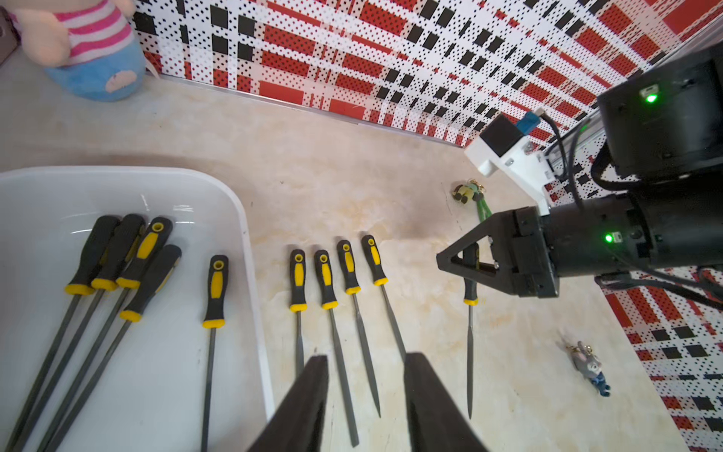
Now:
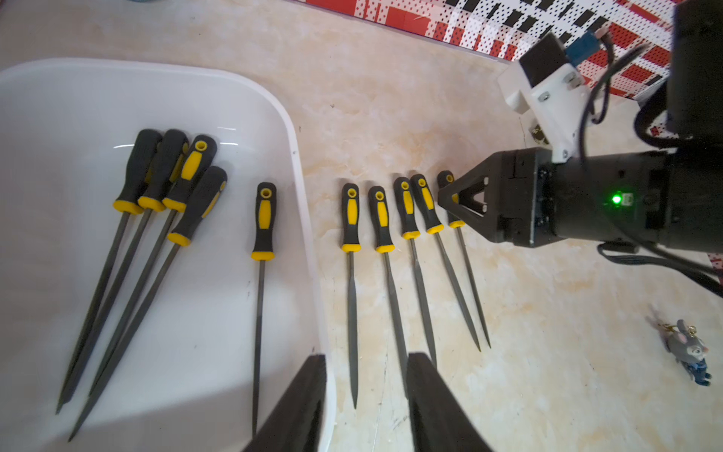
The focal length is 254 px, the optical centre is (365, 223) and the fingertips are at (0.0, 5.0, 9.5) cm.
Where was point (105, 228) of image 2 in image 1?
[52, 311]
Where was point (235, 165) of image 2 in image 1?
[189, 241]
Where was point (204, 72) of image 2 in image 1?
[165, 169]
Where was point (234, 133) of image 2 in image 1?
[190, 213]
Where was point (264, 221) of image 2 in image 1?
[215, 290]
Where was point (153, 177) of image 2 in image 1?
[108, 259]
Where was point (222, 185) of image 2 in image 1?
[177, 260]
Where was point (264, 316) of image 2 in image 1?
[213, 382]
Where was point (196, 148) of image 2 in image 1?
[152, 230]
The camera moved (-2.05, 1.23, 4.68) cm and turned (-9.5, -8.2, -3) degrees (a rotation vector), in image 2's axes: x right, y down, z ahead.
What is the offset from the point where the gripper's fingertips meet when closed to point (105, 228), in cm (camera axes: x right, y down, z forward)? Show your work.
In image 1: (52, 311)
Lens distortion: small
Without the rotation = (52, 311) rotated by (9.5, 8.2, 3) degrees = (136, 245)
Parallax in x = 136 − 105 = 31 px
Pixels from centre = 136 − 365 = -229 px
Depth = (focal length × move right − pixels from centre × move ahead) / parallax = (254 × (-2.05) − (-229) × 4.68) / 31 = (-520.7 − (-1071.72)) / 31 = 551.02 / 31 = 17.8 cm
Right of the camera = (x − centre x) × depth / focal length = (105 − 365) × 17.8 / 254 = -18.2 cm
Down from the camera = (y − centre y) × depth / focal length = (228 − 223) × 17.8 / 254 = 0.4 cm
Offset = (right, down, depth) − fingertips = (-18.2, 0.4, 17.8) − (0.0, 5.0, 9.5) = (-18.2, -4.6, 8.3) cm
Between the fingers? no
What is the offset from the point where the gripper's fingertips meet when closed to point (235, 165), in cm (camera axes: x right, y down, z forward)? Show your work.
In image 1: (189, 241)
Lens distortion: small, but non-square pixels can throw off triangulation
Depth by eye ≈ 22.6 cm
Right of the camera ≈ -11.6 cm
Down from the camera ≈ -4.8 cm
Offset = (right, down, depth) − fingertips = (-11.6, -4.8, 22.6) − (0.0, 5.0, 9.5) = (-11.6, -9.8, 13.1) cm
Between the fingers? no
